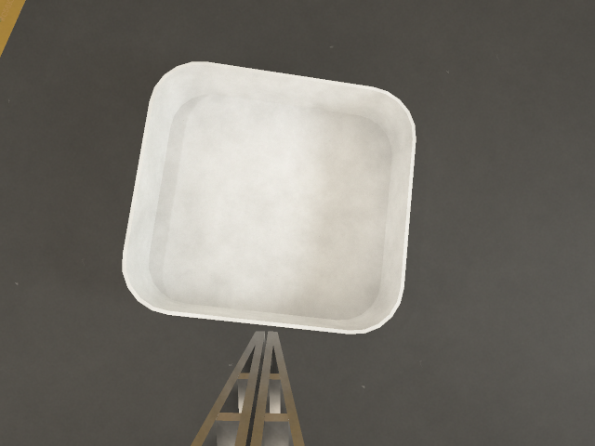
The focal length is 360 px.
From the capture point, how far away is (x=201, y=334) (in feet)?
1.325

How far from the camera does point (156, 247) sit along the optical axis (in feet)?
1.337

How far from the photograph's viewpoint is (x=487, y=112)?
46.0 centimetres

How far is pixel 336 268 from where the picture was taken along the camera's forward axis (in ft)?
1.379

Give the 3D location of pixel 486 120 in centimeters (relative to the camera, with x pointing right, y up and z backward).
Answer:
(24.0, 13.0, -45.9)

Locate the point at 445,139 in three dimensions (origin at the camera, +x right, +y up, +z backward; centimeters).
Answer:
(18.5, 10.4, -45.2)

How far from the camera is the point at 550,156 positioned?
0.460m

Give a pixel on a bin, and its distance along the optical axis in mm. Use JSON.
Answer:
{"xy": [271, 200], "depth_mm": 424}

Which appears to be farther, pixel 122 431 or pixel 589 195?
pixel 589 195

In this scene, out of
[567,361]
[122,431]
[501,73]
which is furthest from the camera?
[501,73]

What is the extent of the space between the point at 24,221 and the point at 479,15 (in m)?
0.610

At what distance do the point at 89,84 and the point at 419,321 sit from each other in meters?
0.478

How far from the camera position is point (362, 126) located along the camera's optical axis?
0.442m

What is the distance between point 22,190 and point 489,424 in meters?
0.593

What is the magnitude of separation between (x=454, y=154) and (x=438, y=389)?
28.1 cm

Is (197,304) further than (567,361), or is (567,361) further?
(567,361)

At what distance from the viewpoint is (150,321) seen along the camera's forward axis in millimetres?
401

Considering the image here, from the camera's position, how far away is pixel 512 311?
43.4 centimetres
